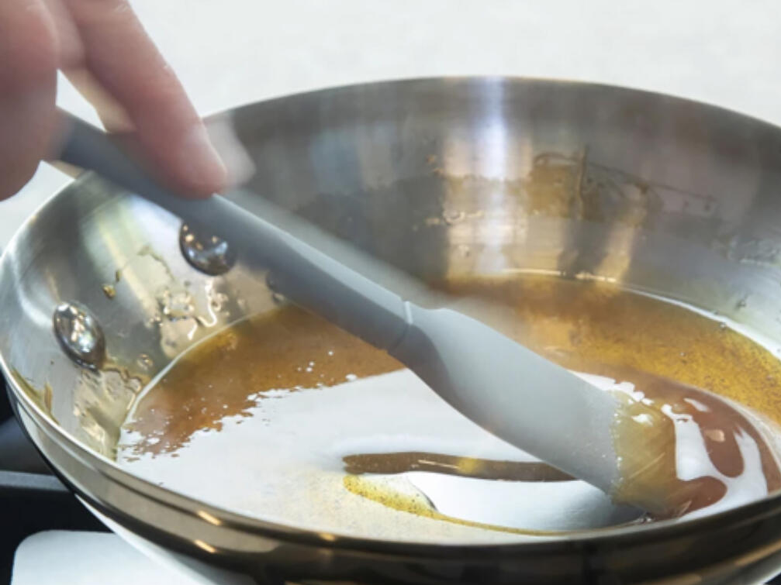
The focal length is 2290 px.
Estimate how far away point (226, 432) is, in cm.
58.8
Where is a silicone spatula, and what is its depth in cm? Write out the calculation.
Pixel: (402, 326)
Opposite edges: (63, 121), (658, 493)
Span in the image = sqrt((658 - 63)^2 + (493 - 121)^2) = 702 px
Physical span ≈ 17.3 cm
Distance from the camera = focal length * physical span / span in the image = 2290 * 17.3 / 702 = 56.4 cm
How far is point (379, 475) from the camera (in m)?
0.57
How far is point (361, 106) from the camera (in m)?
0.64
